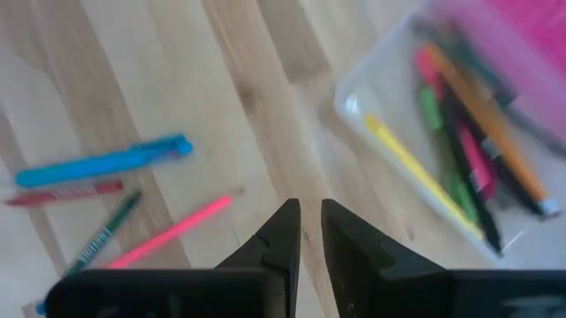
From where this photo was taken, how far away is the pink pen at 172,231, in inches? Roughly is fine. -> 9 in
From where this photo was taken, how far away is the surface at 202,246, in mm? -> 235 mm
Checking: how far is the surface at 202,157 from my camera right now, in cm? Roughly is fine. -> 24 cm
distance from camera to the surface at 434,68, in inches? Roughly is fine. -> 9 in
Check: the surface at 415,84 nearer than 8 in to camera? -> No
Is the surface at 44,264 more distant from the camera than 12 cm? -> Yes
